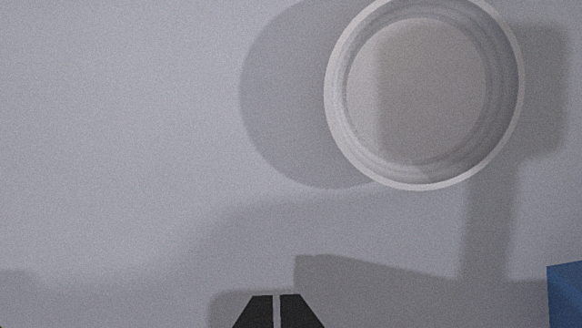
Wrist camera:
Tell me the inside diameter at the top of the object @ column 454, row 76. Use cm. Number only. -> 5.9
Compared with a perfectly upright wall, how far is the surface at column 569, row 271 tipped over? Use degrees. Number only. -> 0
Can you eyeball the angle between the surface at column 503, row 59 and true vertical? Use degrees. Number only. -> 35
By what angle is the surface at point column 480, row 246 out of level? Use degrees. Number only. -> 0
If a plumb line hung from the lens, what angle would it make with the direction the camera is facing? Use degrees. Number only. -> 12
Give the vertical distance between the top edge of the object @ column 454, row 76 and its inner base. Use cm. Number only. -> 0.9
